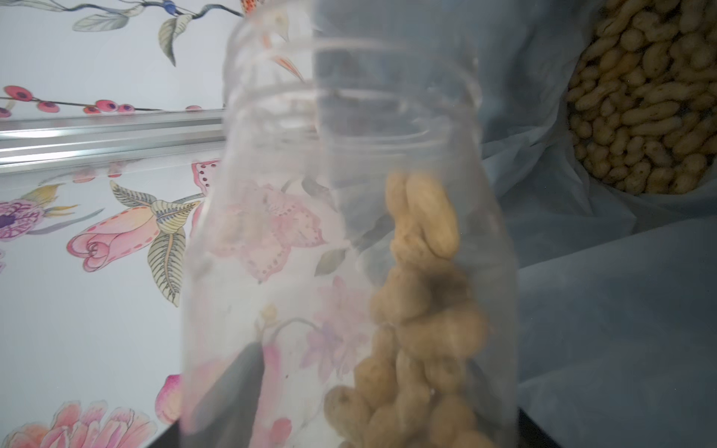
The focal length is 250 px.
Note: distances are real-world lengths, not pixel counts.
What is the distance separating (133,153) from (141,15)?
0.463ft

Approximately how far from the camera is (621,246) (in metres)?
0.138

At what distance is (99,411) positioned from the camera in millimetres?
209

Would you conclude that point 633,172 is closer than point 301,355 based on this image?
No

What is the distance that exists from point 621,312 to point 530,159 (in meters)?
0.122

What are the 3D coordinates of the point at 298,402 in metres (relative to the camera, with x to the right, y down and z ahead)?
(-0.015, 0.046, 0.066)

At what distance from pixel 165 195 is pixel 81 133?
9.2 centimetres

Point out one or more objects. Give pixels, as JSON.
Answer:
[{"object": "clear jar", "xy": [291, 232]}]

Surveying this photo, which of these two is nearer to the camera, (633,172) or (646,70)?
(646,70)

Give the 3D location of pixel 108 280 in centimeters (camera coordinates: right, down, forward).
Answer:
(-24.3, 5.8, 24.7)

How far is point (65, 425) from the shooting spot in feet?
0.654

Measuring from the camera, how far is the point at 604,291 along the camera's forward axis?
126 mm

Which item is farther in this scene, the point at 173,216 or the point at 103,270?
the point at 173,216

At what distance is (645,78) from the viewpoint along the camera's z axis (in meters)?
0.208

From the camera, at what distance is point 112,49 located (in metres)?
0.229

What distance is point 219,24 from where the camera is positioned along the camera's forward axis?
0.251m

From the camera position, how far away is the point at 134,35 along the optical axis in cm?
22.8

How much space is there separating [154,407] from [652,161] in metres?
0.486
